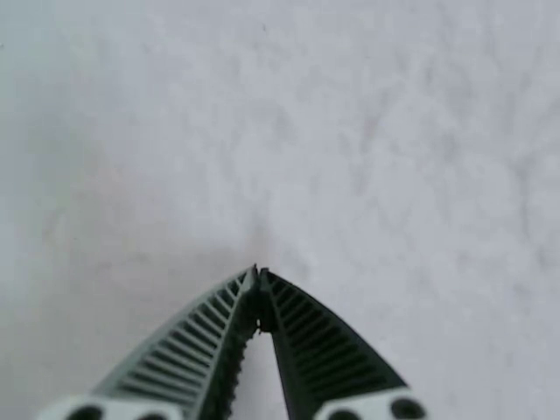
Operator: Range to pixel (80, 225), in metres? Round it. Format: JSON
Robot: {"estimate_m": 0.14}
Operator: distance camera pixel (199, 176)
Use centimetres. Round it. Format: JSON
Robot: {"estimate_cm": 14}
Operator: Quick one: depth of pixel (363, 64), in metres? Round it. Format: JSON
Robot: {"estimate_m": 0.14}
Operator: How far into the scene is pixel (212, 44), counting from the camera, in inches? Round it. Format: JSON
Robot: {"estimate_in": 6}
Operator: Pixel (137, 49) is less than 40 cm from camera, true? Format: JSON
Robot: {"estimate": true}
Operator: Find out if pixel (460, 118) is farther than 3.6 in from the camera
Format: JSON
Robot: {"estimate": true}
